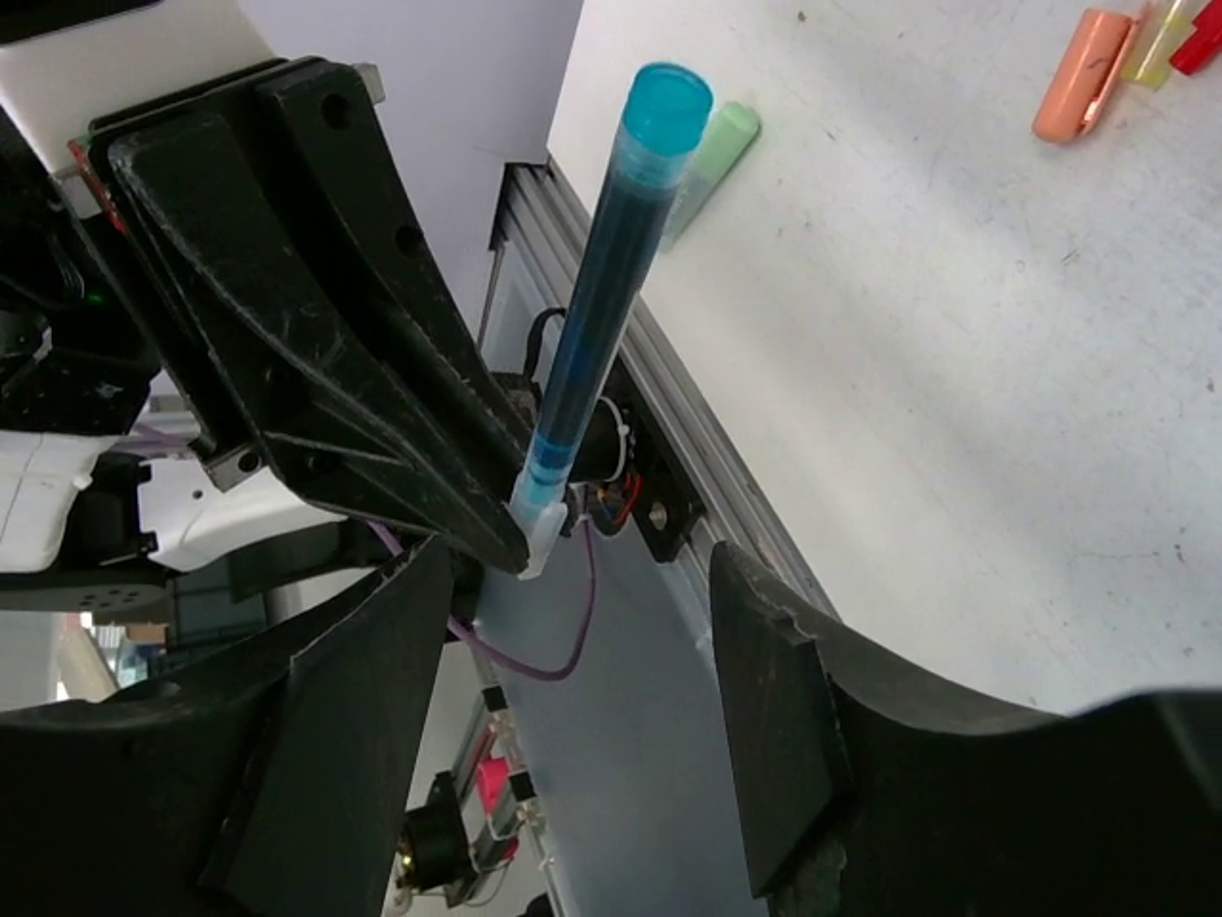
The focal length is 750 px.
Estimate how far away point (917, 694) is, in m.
0.074
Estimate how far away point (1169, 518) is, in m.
0.254
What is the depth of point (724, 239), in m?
0.455
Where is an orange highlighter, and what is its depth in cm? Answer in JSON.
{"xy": [1104, 37], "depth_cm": 24.1}
